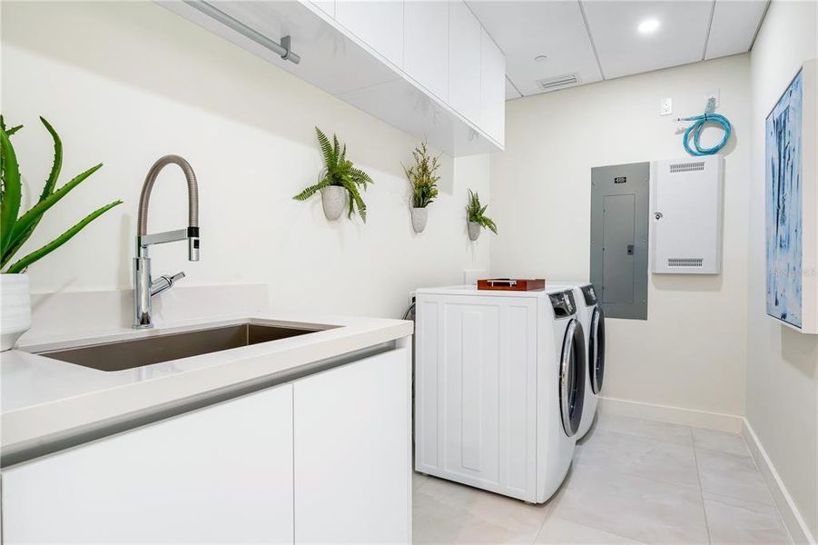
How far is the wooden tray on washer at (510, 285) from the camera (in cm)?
219.9
